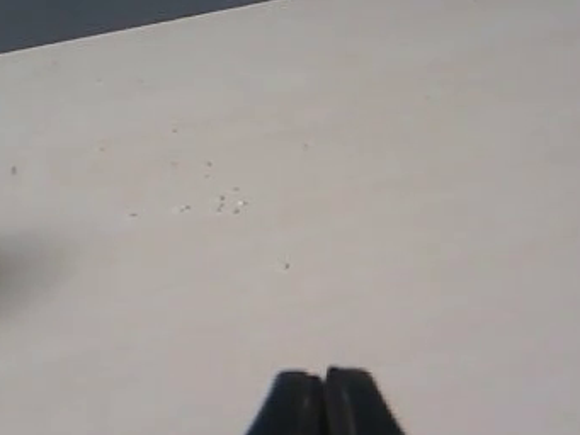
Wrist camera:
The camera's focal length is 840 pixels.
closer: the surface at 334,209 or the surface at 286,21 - the surface at 334,209
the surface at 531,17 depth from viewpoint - 59.0 centimetres
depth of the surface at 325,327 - 37.6 centimetres
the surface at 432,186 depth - 44.9 centimetres
